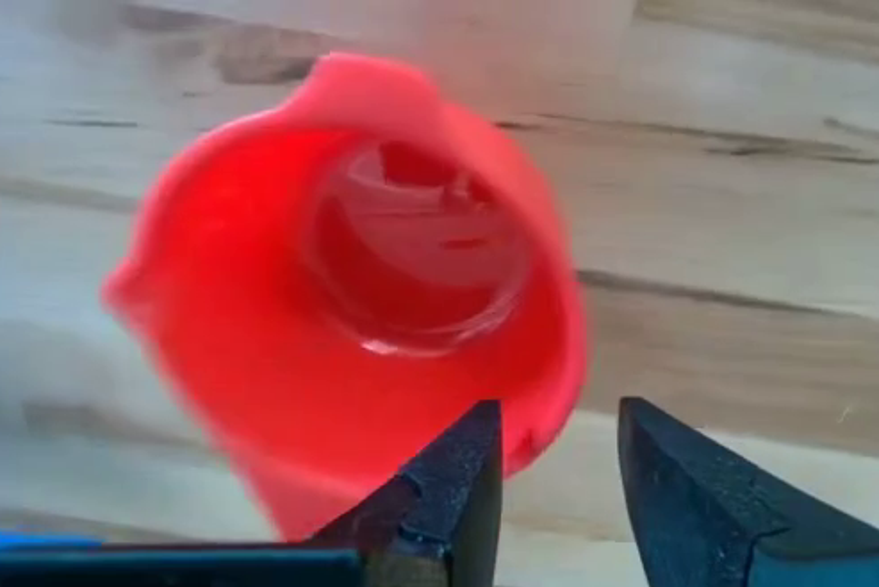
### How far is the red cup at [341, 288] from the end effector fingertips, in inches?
roughly 2.7 in

